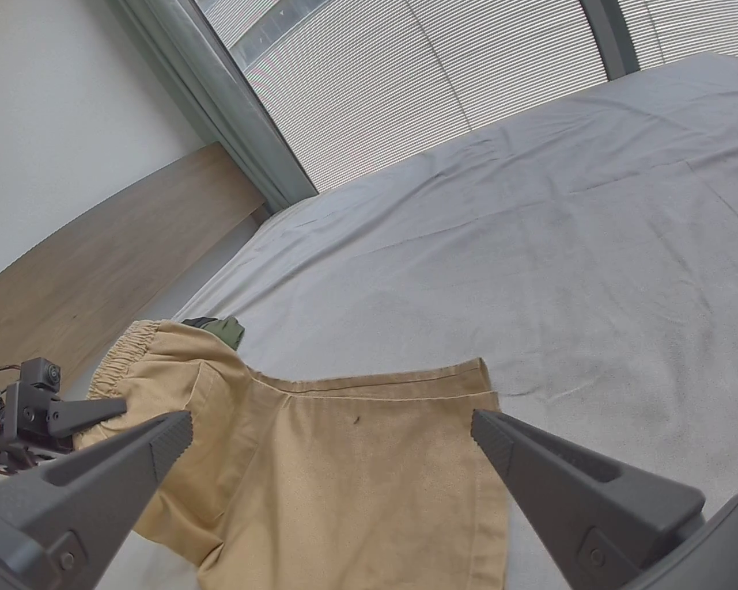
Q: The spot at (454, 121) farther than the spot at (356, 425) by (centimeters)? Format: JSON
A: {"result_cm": 74.2}
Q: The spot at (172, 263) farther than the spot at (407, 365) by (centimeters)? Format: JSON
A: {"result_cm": 64.1}
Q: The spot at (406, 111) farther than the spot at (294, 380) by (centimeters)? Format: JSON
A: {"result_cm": 65.8}
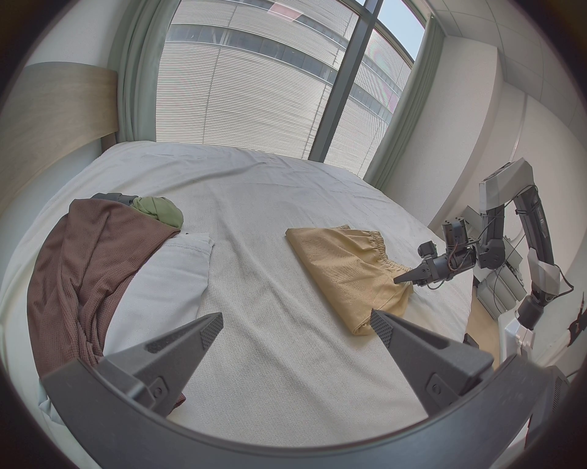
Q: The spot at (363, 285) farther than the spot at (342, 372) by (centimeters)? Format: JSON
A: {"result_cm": 9.8}
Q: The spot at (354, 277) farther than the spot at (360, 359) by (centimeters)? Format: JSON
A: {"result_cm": 8.7}
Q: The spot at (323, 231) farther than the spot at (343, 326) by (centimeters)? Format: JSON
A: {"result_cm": 13.8}
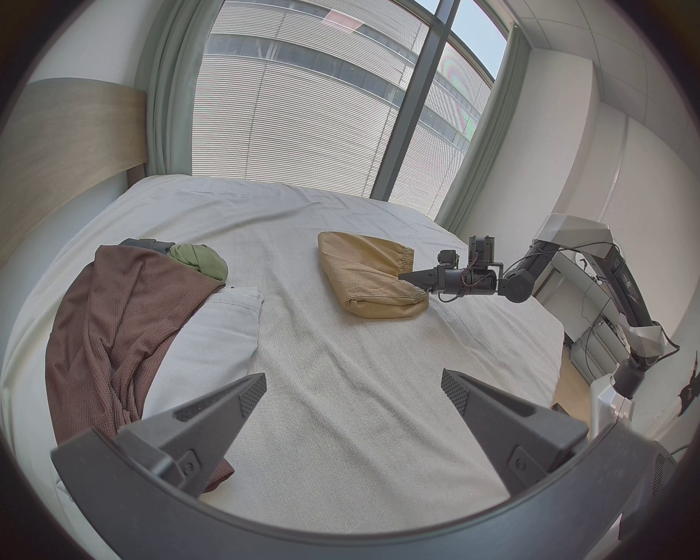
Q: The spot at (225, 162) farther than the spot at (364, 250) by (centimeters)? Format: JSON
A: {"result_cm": 40.7}
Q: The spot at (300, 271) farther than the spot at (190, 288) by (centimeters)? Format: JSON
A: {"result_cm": 17.7}
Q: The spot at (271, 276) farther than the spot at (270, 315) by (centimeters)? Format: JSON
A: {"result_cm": 6.9}
